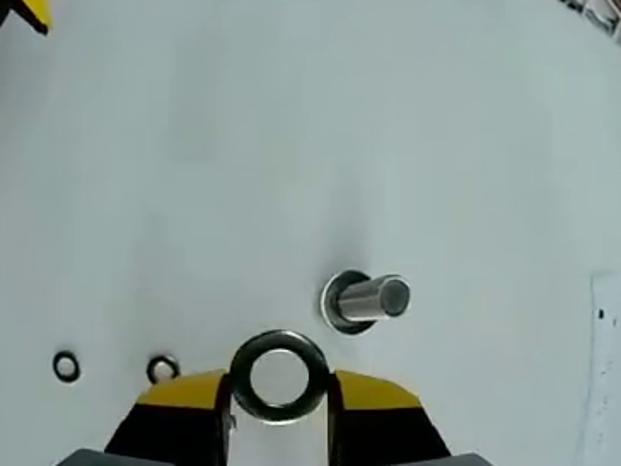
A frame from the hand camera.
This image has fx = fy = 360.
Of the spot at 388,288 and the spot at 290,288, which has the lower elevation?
Of the spot at 388,288 and the spot at 290,288, the spot at 290,288 is lower.
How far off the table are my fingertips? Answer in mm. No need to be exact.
To bring its tips level with the table, the hand must descend 63 mm.
